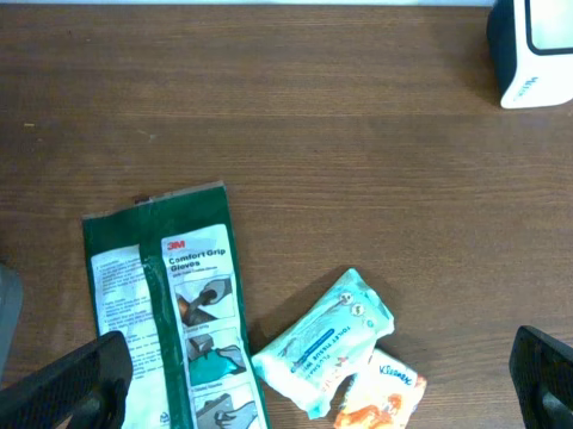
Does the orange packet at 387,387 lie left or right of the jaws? Right.
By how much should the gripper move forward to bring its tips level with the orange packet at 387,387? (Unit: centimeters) Approximately 15.8 centimeters.
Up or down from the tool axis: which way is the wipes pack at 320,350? Down.
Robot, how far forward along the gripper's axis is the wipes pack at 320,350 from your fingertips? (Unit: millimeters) Approximately 167 millimeters.
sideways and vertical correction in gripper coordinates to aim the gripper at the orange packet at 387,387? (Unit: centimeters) Right by 5.4 centimeters, then down by 20.2 centimeters.
